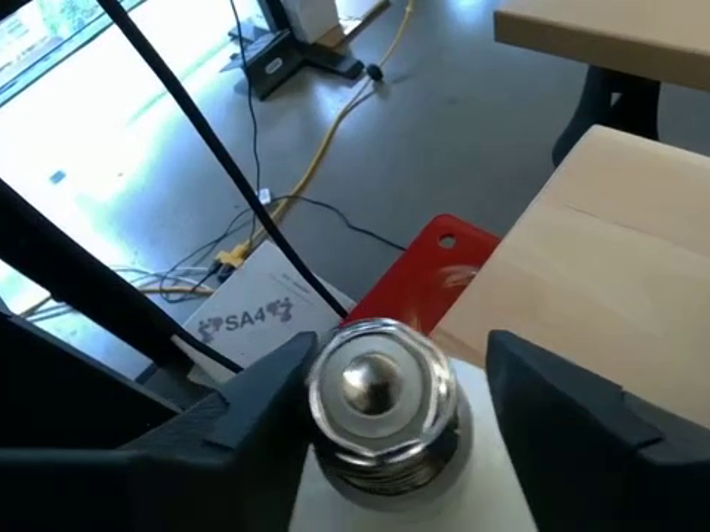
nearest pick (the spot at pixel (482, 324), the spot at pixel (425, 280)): The spot at pixel (482, 324)
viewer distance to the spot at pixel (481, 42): 1.58 meters
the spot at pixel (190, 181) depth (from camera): 1.63 meters
